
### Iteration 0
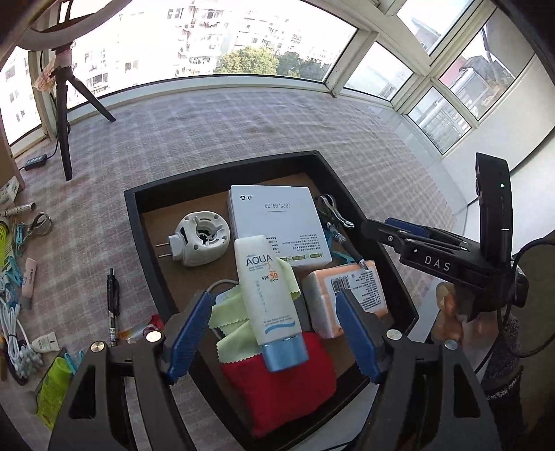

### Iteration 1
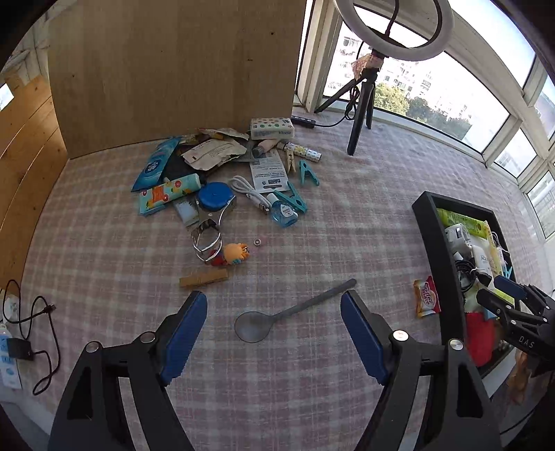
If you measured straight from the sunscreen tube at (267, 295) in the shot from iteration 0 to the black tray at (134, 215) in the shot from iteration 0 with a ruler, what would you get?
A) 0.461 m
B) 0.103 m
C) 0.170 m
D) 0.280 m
C
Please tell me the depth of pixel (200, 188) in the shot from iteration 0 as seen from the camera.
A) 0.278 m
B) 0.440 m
A
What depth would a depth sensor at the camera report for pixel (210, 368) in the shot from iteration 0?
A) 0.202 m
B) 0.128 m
A
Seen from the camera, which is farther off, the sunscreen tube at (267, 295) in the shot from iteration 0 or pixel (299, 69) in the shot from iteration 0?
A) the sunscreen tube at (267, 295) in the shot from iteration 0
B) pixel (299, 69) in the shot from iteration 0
B
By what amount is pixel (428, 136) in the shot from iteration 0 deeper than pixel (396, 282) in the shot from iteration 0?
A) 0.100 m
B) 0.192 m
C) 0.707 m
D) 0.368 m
C
